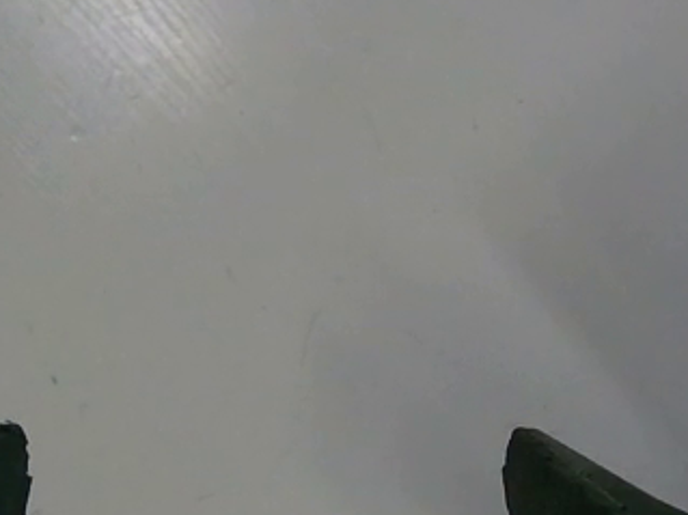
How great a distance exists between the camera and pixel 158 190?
0.291 meters

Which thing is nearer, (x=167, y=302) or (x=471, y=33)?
(x=471, y=33)

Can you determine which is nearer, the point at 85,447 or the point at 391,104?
the point at 391,104

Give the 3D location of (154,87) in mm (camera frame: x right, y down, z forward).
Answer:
(-62, -55, 280)

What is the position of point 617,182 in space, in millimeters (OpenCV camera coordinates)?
(82, -22, 262)

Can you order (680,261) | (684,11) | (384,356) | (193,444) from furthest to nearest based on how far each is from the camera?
(193,444) → (384,356) → (680,261) → (684,11)

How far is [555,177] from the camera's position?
266mm

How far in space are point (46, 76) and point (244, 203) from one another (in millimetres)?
79

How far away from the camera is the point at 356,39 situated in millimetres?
263

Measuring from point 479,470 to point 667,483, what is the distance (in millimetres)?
63

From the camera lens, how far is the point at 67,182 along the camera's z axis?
0.973ft

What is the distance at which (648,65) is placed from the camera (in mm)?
251

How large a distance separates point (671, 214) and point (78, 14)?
196 millimetres

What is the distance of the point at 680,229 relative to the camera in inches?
10.37

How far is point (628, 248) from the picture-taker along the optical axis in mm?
268

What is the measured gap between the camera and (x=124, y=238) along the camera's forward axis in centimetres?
29.9

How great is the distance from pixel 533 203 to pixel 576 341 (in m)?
0.049

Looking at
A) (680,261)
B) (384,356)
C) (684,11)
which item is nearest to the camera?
(684,11)

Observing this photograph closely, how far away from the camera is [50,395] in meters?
0.328

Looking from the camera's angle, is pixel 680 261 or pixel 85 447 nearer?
pixel 680 261

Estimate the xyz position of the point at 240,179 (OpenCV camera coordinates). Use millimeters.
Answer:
(-35, -25, 284)

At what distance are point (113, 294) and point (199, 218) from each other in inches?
1.84

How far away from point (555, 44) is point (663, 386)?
0.115 meters
